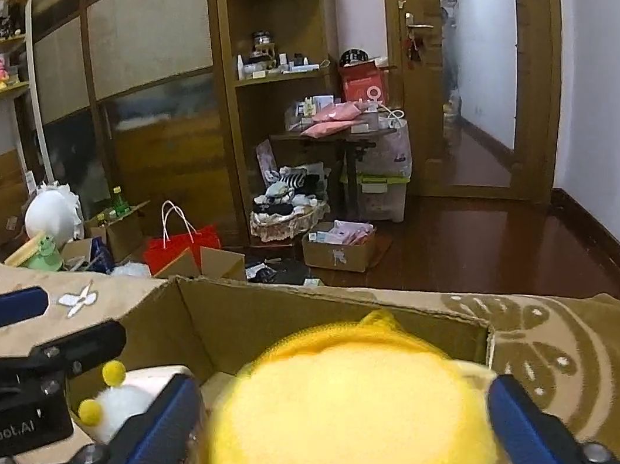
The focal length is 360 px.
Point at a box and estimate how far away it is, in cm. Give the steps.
Pixel: (352, 258)
Edge pixels: (302, 242), (375, 251)
Apparent span = √((375 − 302)² + (251 − 242)²) = 74 px
True span ≈ 26.0 cm
Depth = focal length × true span / apparent span = 360 × 26.0 / 74 = 126.5 cm
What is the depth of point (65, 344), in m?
0.116
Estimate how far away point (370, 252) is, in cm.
128.8
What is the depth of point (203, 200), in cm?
147.7
